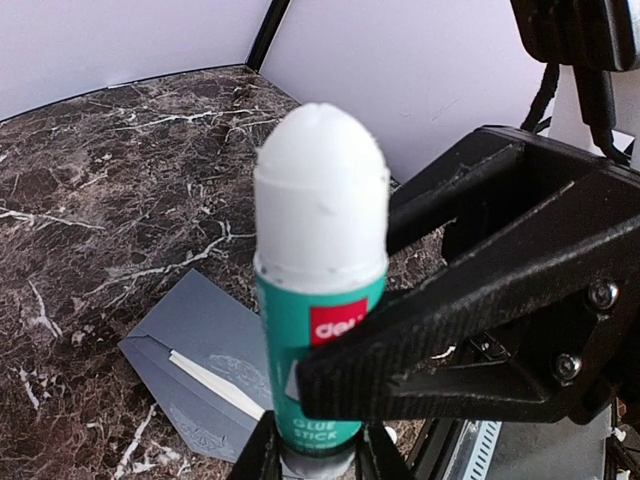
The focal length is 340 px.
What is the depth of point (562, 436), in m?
0.425
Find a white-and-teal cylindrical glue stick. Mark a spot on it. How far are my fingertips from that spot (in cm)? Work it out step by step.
Where the fingertips would meet: pixel (319, 423), depth ≈ 9.2 cm
White-and-teal cylindrical glue stick: pixel (321, 175), depth ≈ 4.6 cm
Ahead = object depth − fingertip depth = 4.6 − 9.2 = -4.6 cm
Right of the fingertips ≈ -0.1 cm
Down from the fingertips ≈ -6.3 cm
Distance = √(ahead² + right² + down²) = √((-4.6)² + (-0.1)² + (-6.3)²) = 7.8 cm
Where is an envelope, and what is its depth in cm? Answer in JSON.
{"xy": [198, 322], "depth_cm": 32.4}
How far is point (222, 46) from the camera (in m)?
0.684
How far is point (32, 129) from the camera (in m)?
0.366
